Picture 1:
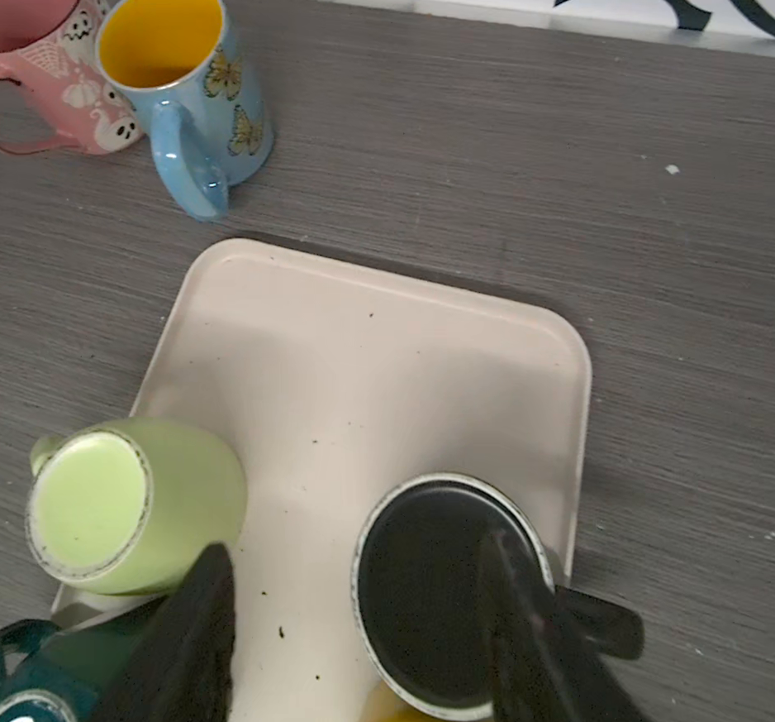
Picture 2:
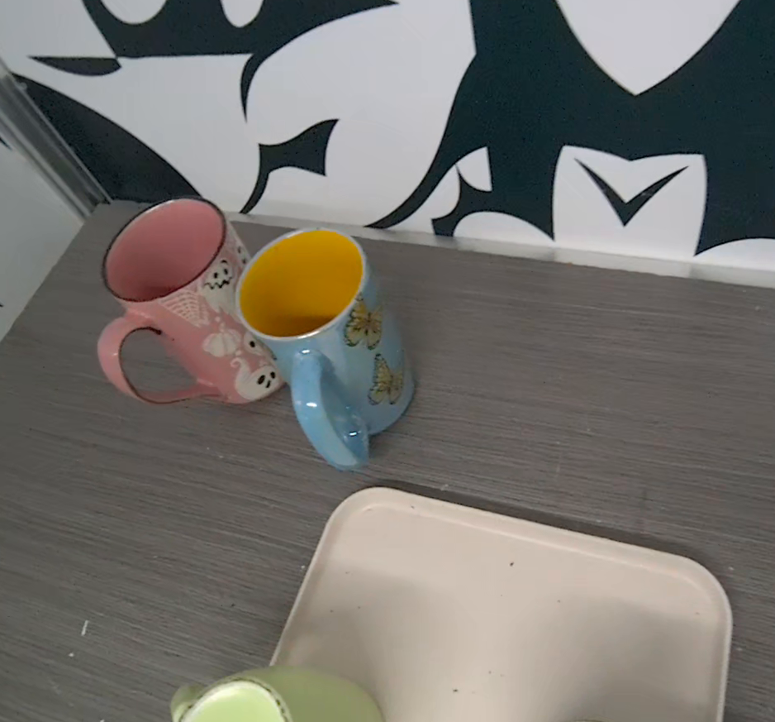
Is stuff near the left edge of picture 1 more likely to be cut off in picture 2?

no

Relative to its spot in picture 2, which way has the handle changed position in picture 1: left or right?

left

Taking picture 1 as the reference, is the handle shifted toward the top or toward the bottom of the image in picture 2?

toward the bottom

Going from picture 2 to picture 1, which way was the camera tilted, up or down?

down

